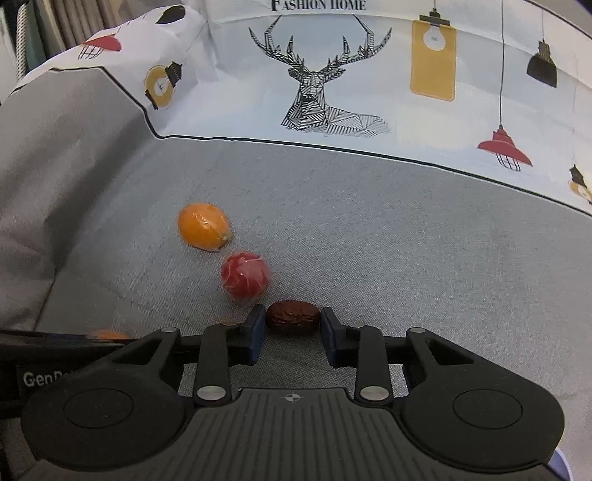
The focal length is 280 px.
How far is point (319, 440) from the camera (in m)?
0.04
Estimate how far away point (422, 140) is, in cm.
26.7
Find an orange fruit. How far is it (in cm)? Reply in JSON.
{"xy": [204, 228], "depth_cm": 19.3}
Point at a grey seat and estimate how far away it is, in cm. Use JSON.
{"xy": [407, 229], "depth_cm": 20.1}
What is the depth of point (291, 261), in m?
0.20
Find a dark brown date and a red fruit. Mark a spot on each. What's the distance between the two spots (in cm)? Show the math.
Dark brown date: at (293, 318), depth ≈ 15.0 cm
Red fruit: at (245, 276), depth ≈ 16.7 cm
Offset in the image plane ≈ 3.7 cm
Depth offset = 16.7 - 15.0 = 1.7 cm
Straight-line distance = sqrt(offset in the image plane^2 + depth offset^2) = sqrt(3.7^2 + 1.7^2) = 4.1 cm
